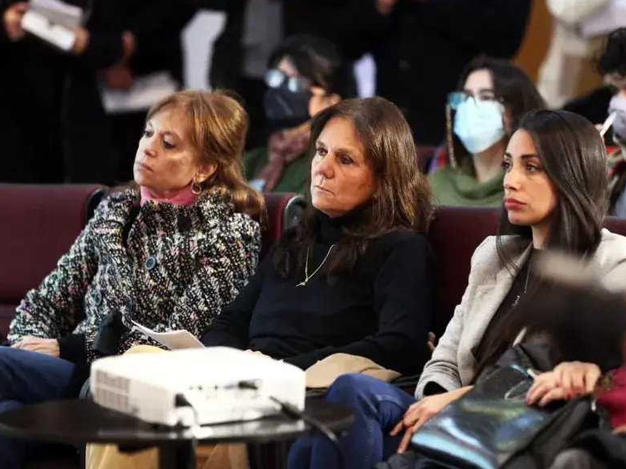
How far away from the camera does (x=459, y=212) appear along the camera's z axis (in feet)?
23.0

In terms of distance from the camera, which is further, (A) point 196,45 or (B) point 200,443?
(A) point 196,45

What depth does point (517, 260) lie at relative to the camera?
6.28 metres

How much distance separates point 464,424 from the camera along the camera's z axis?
5.25m

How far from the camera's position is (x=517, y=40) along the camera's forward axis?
33.3 ft

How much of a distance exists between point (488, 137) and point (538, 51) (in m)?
3.59

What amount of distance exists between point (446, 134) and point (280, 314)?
2835 millimetres

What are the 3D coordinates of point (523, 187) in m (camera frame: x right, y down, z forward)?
(0.49, -0.11, 6.10)

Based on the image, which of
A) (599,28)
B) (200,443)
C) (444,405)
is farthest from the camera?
(599,28)

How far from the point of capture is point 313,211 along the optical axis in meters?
7.02

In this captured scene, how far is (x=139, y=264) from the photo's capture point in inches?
284

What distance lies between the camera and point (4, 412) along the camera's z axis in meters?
5.08

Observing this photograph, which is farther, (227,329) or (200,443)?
(227,329)

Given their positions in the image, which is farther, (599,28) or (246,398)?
(599,28)

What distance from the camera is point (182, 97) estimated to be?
7.42m

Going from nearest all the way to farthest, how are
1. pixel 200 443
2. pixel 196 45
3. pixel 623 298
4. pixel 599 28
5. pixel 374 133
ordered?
pixel 623 298 < pixel 200 443 < pixel 374 133 < pixel 599 28 < pixel 196 45

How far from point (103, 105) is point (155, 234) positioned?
3.68 meters

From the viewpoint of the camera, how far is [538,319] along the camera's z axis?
3.12 m

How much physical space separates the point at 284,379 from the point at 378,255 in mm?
1769

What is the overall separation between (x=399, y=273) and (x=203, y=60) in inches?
249

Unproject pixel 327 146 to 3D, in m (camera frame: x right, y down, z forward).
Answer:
(0.04, -0.23, 6.84)

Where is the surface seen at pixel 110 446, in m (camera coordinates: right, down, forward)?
(-0.46, 0.48, 5.94)

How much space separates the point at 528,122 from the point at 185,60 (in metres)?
6.12
